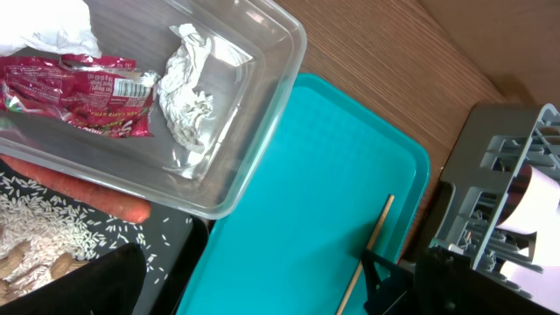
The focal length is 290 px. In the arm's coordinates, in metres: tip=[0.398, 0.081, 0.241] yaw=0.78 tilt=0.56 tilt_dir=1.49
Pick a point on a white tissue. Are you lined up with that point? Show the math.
White tissue: pixel (185, 104)
Spot straight below the gripper: (185, 168)
Error right in the image ~ -0.002 m
Error up in the image ~ 0.068 m
Image right, in the arm's axes = (cos(yaw), sin(yaw)) = (cos(0.78), sin(0.78)) = (0.711, 0.703)
Image up, in the arm's axes = (-sin(yaw), cos(yaw)) = (-0.703, 0.711)
Move = error right * image right + error up * image up = -0.002 * (0.711, 0.703) + 0.068 * (-0.703, 0.711) = (-0.049, 0.047) m
Target = tip + move = (0.398, 0.081) + (-0.049, 0.047) = (0.349, 0.128) m
Distance to move = sqrt((-0.049)**2 + 0.047**2) = 0.068 m
Lined up (within 0.02 m)? 0.068 >= 0.02, so no
